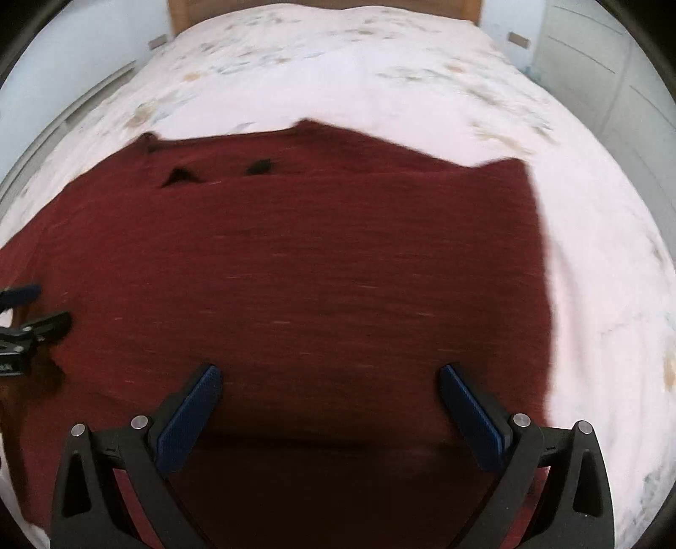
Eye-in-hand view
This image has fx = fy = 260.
Say the depth of point (442, 307). Report lengths in mm. Tell me briefly.
Answer: Point (442, 307) lies at roughly 106 mm from the camera.
depth from camera for point (224, 163)
Report lengths in mm. Tell me briefly.
Answer: The scene depth at point (224, 163) is 166 mm.
How much further away from here is point (379, 118) than point (526, 290), in mm? Use a full sentence.
Answer: The depth gap between point (526, 290) and the farther point (379, 118) is 107 mm.
Is point (241, 391) more distant from the camera than 150 mm?
Answer: No
i need the depth for point (196, 123)
Report lengths in mm. Tell me briefly.
Answer: The scene depth at point (196, 123) is 225 mm.
